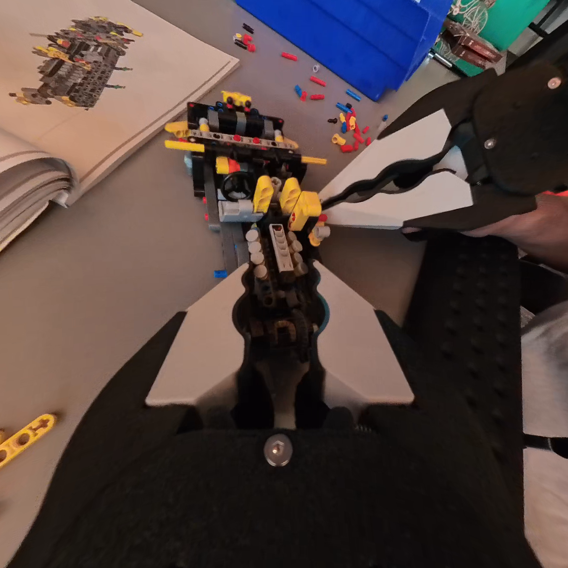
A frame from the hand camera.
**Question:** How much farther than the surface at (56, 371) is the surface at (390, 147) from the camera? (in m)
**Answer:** Roughly 0.034 meters.

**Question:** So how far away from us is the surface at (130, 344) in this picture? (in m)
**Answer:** Roughly 0.135 meters.

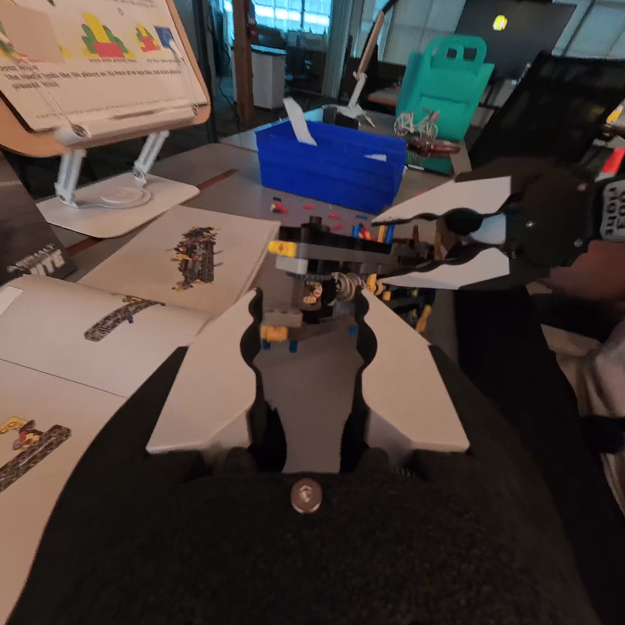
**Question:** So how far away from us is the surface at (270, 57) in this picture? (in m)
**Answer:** Roughly 4.025 meters.

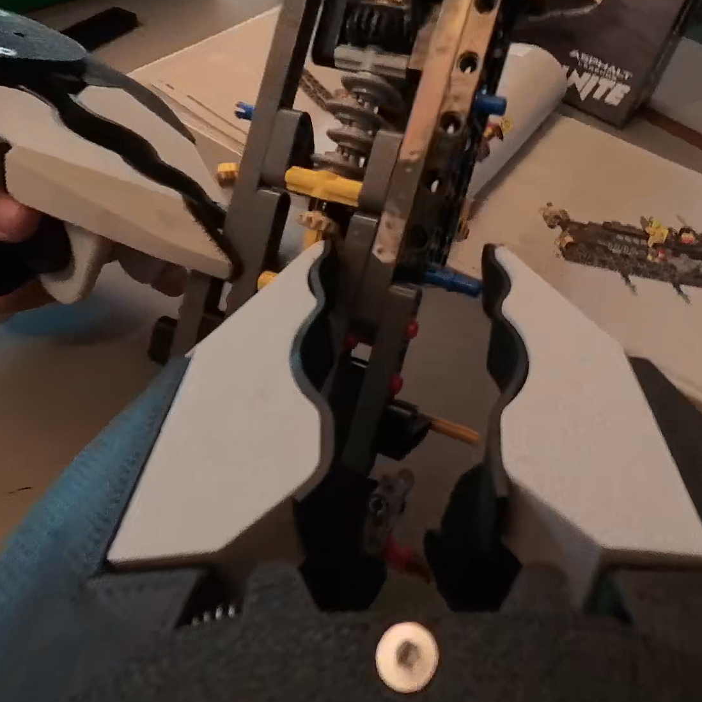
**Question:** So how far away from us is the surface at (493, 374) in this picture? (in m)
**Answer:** Roughly 0.110 meters.

